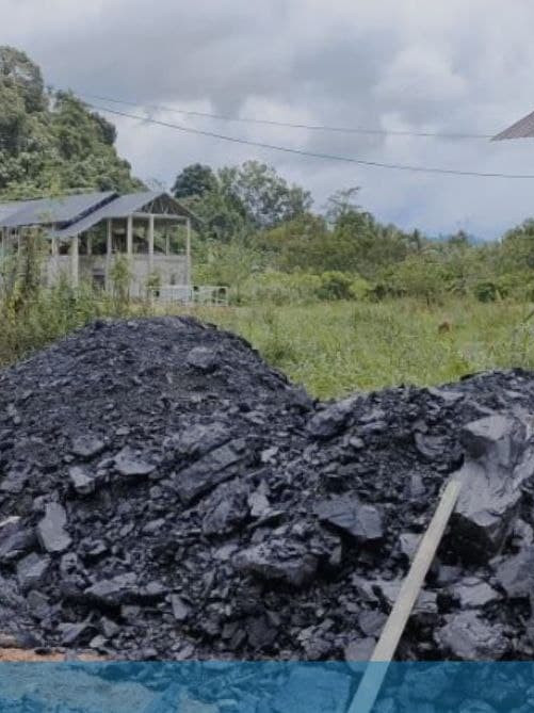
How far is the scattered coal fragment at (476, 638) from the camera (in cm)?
381.4
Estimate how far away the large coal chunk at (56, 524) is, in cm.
509.8
